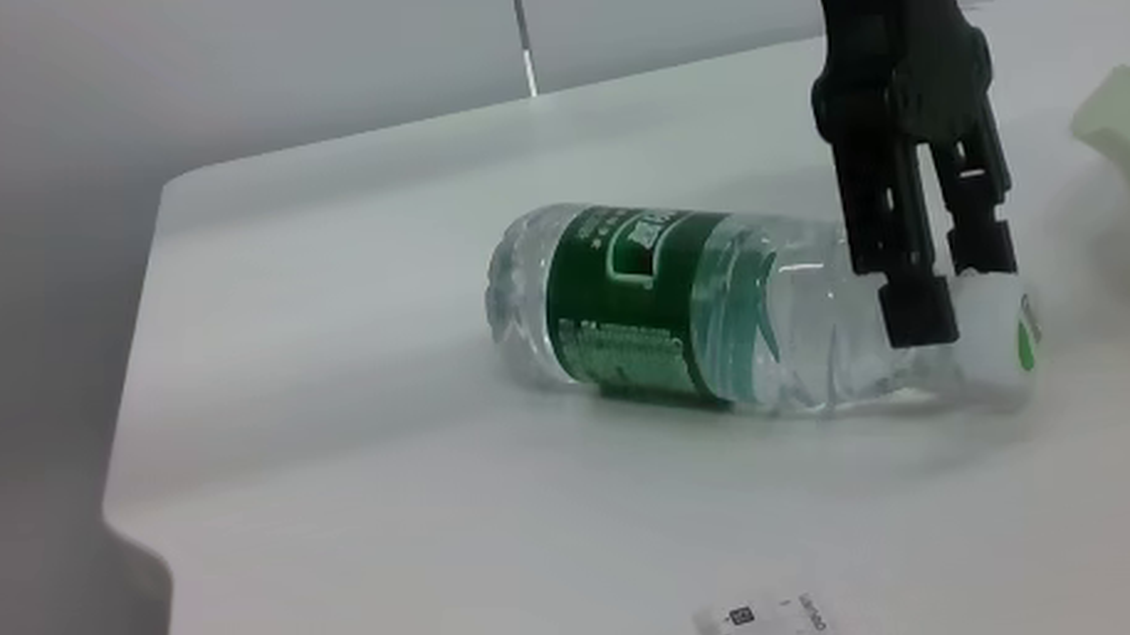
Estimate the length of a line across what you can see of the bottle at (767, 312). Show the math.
Real span ≈ 18.0 cm
Endpoints: (491, 282), (1037, 342)
Span in the image = √((1037 − 491)² + (342 − 282)²) = 549 px
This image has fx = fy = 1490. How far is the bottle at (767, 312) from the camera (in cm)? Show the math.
Distance from the camera = focal length × real span / span in the image = 1490 × 18.0 / 549 = 48.9 cm
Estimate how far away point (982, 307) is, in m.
0.43
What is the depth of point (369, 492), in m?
0.46
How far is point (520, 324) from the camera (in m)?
0.49
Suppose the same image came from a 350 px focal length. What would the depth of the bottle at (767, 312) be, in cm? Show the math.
Distance from the camera = focal length × real span / span in the image = 350 × 18.0 / 549 = 11.5 cm
